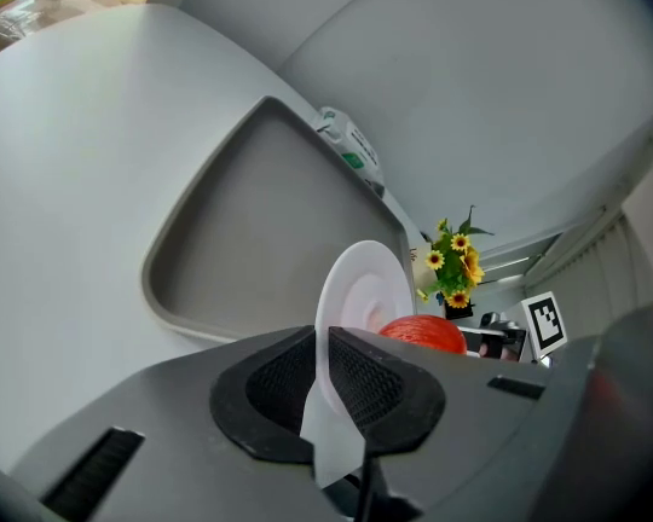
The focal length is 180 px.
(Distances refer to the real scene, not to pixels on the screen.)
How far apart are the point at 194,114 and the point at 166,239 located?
14.9 centimetres

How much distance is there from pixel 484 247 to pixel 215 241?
1.805m

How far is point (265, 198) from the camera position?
157 mm

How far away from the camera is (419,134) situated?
17.48 inches

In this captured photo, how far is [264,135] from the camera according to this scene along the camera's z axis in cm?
16.7

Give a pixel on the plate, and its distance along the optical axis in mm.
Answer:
[365, 291], 144 mm

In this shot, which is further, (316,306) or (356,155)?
(356,155)

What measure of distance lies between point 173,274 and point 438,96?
63.1cm

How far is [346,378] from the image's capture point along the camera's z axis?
0.304 feet

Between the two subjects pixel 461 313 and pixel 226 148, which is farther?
pixel 461 313

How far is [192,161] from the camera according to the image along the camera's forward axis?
0.398ft

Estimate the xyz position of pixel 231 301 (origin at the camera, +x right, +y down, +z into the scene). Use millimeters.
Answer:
(-66, 29, 118)

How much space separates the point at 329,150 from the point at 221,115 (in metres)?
0.155

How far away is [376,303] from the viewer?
150 mm

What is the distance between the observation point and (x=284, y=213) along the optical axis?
171 millimetres

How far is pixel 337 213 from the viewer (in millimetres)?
242

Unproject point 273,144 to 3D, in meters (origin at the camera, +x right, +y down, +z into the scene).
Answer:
(-0.059, -0.132, 0.176)

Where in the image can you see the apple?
(423, 335)

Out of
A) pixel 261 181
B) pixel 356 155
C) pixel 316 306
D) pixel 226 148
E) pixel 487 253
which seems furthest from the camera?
pixel 487 253
